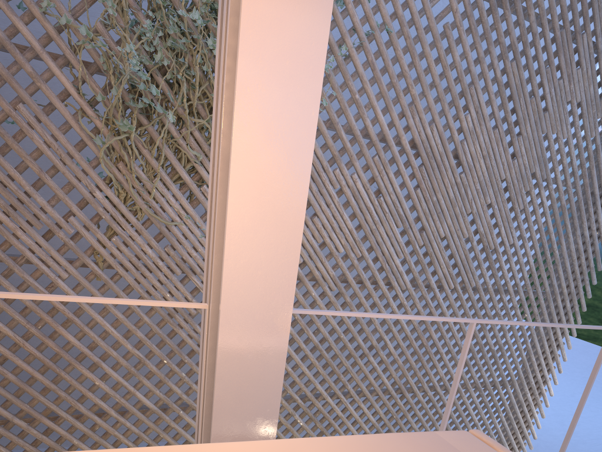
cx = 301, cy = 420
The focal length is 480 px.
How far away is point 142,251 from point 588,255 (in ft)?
11.3

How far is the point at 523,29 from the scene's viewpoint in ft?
8.90

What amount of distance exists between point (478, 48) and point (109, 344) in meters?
3.06

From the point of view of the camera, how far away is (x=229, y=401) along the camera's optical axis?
1018mm

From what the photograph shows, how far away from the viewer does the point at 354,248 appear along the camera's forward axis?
280 cm

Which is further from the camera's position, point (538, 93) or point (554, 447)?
point (554, 447)

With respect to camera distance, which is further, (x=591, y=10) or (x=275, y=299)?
(x=591, y=10)

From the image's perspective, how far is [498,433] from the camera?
14.1 ft

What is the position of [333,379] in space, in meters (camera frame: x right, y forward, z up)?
(0.31, 4.68, 0.39)

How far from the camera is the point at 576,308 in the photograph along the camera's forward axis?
4046 millimetres

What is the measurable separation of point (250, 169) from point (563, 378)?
8654mm

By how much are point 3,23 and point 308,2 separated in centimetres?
311

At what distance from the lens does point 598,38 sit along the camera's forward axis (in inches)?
118

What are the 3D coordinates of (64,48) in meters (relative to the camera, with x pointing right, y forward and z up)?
(-0.90, 1.84, 1.41)

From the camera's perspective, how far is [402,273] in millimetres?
3040

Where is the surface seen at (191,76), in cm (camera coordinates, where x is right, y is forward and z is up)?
(-47, 207, 147)

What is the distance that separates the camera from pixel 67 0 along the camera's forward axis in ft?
9.31

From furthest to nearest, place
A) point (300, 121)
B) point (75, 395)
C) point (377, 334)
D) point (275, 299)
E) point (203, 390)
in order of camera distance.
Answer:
point (377, 334) → point (75, 395) → point (203, 390) → point (275, 299) → point (300, 121)

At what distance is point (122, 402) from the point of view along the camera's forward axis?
2.54 m

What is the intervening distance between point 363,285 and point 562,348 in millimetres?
2231

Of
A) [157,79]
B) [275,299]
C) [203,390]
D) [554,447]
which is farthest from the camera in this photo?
[554,447]

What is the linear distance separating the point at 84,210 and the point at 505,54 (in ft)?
9.11

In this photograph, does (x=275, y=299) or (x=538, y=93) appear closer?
(x=275, y=299)
